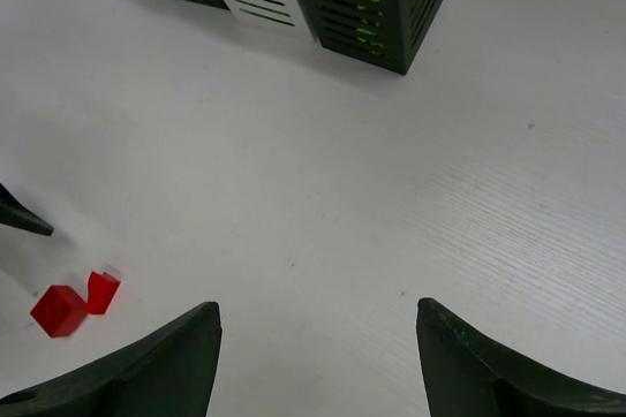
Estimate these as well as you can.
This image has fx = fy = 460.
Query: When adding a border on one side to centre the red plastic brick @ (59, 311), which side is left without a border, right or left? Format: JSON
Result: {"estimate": "right"}
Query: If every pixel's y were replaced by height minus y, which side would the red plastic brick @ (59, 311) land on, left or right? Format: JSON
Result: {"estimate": "left"}
